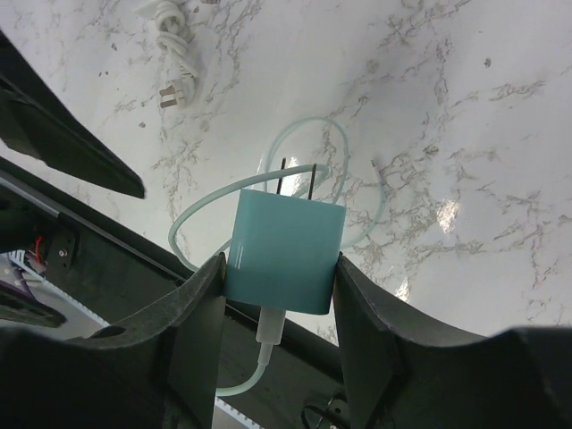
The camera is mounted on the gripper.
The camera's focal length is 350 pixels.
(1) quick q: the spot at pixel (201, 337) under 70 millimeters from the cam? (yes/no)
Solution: no
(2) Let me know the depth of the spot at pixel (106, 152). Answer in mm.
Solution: ~157 millimeters
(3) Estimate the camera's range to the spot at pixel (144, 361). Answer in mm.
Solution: ~60 millimeters
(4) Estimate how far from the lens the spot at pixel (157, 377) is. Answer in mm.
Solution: ~66 millimeters
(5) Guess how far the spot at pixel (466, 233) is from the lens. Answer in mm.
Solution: ~319 millimeters
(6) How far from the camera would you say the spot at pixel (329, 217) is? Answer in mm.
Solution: ~129 millimeters
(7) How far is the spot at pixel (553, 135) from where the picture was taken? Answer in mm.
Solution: ~284 millimeters
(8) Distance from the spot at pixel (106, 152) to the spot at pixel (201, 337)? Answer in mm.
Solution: ~104 millimeters
